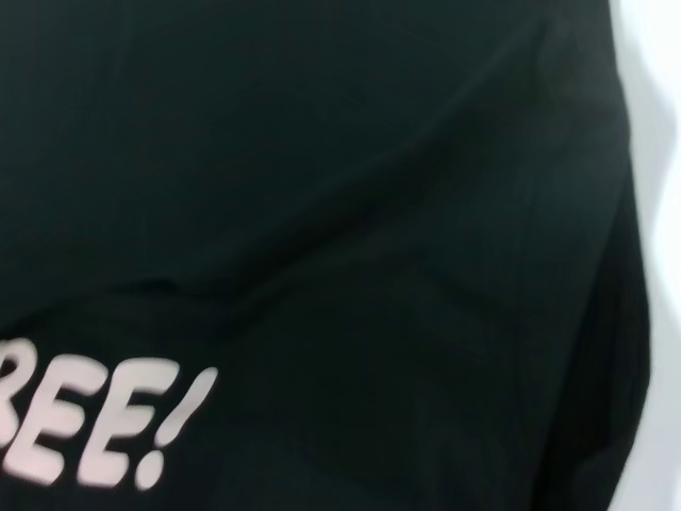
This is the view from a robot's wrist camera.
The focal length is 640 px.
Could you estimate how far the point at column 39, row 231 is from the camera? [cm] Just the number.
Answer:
33.9
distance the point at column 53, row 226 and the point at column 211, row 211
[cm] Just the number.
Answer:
8.4
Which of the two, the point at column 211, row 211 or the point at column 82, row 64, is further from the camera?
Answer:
point at column 82, row 64
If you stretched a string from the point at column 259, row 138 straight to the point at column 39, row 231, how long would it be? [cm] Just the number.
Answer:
12.4
